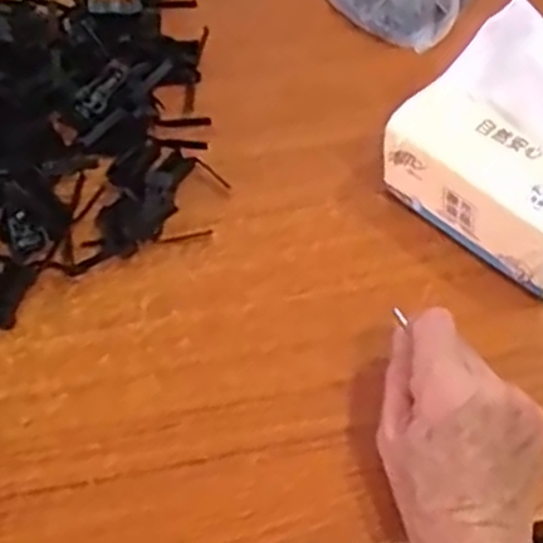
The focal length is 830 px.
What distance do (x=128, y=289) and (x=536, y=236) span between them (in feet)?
0.825

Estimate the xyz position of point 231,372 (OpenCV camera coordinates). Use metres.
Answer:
(-0.022, 0.058, 0.498)

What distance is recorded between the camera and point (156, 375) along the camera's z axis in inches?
19.74

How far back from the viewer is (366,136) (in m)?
0.589

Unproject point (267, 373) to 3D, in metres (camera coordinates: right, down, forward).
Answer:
(-0.002, 0.059, 0.494)

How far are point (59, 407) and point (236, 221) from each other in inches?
6.23

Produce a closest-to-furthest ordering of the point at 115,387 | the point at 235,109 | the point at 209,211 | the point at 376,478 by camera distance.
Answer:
1. the point at 376,478
2. the point at 115,387
3. the point at 209,211
4. the point at 235,109

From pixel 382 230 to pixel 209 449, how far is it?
17.7 cm

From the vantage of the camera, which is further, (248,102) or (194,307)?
(248,102)

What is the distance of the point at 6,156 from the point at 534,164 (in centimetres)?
34.1

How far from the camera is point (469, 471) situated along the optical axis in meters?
0.390

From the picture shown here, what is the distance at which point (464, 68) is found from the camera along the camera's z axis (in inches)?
19.22

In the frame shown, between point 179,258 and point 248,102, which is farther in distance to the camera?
point 248,102

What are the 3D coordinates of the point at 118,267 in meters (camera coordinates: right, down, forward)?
(-0.097, -0.004, 0.545)

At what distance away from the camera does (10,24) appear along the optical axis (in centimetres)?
61.3

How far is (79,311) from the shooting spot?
20.84 inches

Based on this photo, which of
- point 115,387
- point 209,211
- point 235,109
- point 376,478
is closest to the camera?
point 376,478

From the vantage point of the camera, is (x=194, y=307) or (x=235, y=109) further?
(x=235, y=109)

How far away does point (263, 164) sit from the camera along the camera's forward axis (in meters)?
0.582

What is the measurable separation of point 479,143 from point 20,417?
304 millimetres

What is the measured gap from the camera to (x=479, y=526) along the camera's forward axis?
384mm

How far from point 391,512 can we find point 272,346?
12.1cm

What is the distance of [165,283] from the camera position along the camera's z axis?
535 mm
